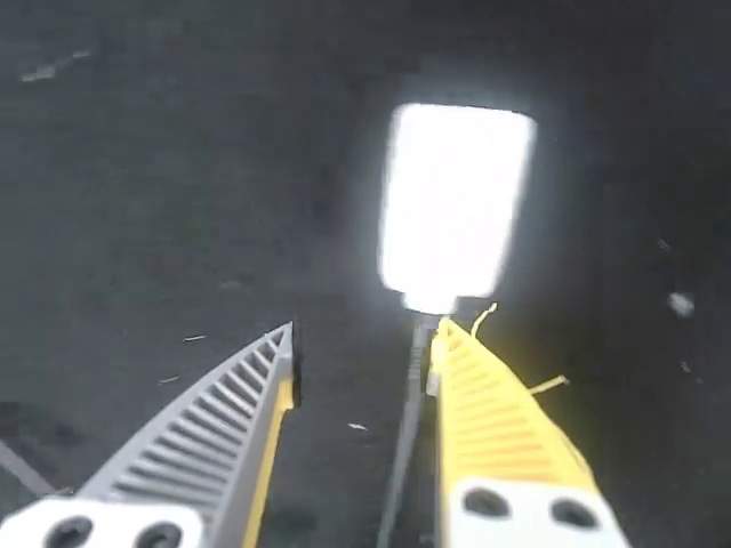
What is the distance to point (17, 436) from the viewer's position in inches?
6.60

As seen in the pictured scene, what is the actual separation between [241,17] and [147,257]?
7.3 centimetres

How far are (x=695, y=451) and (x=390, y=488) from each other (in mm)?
100

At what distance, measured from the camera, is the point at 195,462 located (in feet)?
0.277

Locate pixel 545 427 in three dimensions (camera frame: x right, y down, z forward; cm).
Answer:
(3.2, 2.7, 8.7)

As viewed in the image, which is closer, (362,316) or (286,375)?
(286,375)

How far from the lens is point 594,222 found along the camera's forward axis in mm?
154

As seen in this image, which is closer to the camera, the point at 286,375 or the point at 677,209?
the point at 286,375

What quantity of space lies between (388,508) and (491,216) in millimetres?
109

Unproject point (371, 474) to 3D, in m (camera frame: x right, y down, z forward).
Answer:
(0.006, 0.068, 0.172)

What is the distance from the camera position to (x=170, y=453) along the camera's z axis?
86 millimetres

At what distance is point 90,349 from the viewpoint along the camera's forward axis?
16.2cm

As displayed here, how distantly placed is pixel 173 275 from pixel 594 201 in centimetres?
12.7

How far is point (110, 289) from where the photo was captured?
0.158 m

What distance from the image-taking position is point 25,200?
0.152m

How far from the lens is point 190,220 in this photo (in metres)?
0.154

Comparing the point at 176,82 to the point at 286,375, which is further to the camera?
the point at 176,82

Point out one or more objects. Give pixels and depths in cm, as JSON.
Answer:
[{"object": "white block", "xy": [457, 200], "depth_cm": 12.2}]
